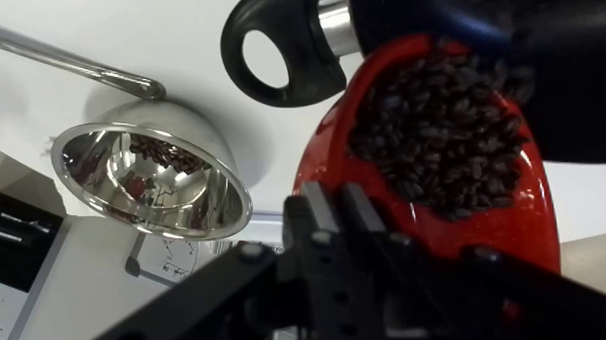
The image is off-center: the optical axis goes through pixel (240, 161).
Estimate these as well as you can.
Q: camera frame is x right, y down, z forward. where is the pot handle, in centimeters?
A: 1.9, -7.4, 24.9
